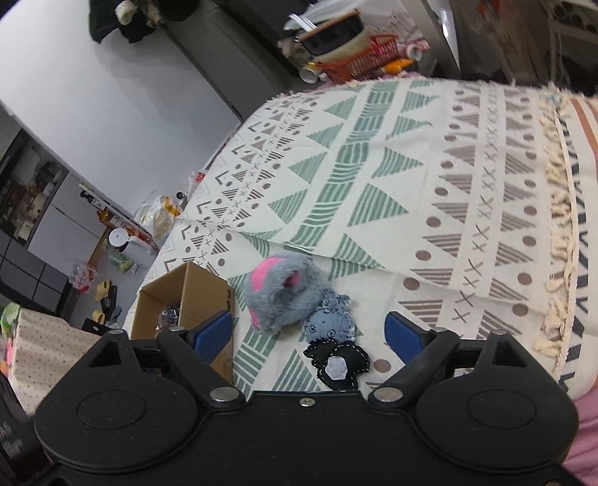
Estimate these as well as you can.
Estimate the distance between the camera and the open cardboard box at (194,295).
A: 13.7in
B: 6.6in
A
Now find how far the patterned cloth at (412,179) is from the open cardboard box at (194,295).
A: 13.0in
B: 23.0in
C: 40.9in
A
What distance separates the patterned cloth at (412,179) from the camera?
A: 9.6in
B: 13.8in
B
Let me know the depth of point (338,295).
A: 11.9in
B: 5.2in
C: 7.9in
A
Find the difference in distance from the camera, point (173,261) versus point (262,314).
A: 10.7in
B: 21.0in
A
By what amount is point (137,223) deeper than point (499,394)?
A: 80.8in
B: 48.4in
B
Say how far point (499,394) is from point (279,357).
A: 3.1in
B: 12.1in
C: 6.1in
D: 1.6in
B
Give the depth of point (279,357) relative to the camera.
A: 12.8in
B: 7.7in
A
